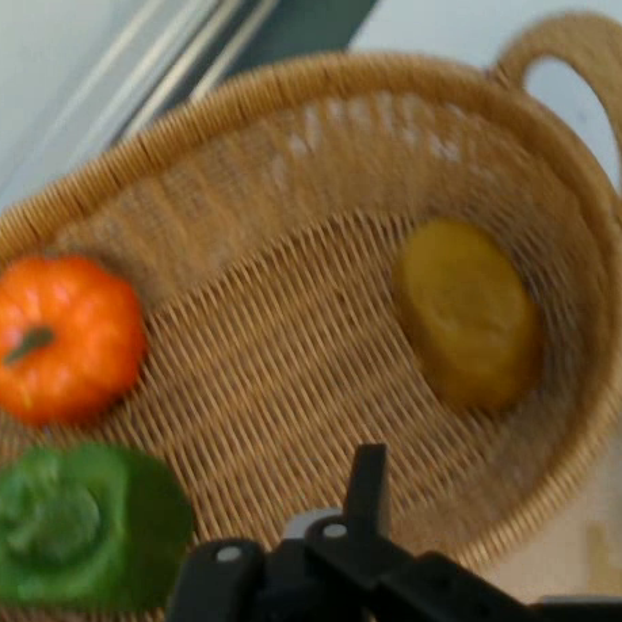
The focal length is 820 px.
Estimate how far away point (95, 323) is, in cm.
37.3
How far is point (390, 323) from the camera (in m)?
0.402
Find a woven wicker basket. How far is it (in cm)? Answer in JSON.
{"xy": [576, 203], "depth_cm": 35.3}
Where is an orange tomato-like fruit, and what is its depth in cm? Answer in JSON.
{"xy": [54, 338], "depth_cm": 36.9}
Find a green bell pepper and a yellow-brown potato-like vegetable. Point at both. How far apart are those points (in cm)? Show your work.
Green bell pepper: at (75, 526), depth ≈ 32.1 cm
Yellow-brown potato-like vegetable: at (468, 316), depth ≈ 35.6 cm
Difference in the image plane ≈ 17.6 cm
Depth difference = 35.6 - 32.1 = 3.5 cm
Straight-line distance = √(difference in the image plane² + depth difference²) = √(17.6² + 3.5²) = 17.9 cm
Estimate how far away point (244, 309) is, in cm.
42.1
